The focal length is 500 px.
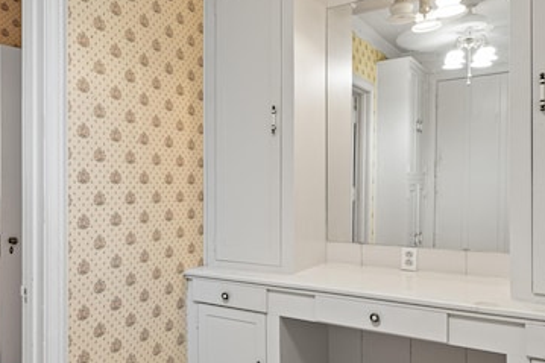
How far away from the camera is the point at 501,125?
2.40 meters

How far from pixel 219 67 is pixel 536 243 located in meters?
1.57

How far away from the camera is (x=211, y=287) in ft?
7.92

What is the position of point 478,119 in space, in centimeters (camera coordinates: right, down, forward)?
(91, -28, 246)

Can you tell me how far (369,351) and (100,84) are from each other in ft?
6.16

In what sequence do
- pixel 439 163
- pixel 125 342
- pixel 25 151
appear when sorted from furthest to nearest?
pixel 439 163
pixel 125 342
pixel 25 151

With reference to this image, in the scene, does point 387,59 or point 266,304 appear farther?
point 387,59

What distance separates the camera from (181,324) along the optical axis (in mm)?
2448

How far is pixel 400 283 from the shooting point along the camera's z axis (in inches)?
88.3

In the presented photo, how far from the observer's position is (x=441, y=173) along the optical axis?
2.53 meters

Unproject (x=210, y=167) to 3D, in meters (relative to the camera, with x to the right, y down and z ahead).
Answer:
(-0.33, -0.07, 2.61)

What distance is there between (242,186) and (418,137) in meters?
0.88

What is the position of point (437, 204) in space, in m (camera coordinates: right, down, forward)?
(0.76, 0.11, 2.53)

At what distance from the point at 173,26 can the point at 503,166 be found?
163cm

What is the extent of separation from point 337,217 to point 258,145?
608 millimetres

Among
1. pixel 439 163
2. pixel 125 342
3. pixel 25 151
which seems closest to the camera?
pixel 25 151

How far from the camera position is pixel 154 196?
2.28 meters

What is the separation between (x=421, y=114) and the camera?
2.60 metres

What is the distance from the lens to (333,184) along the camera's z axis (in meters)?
2.73

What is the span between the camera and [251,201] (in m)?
2.48

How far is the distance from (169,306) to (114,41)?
124cm
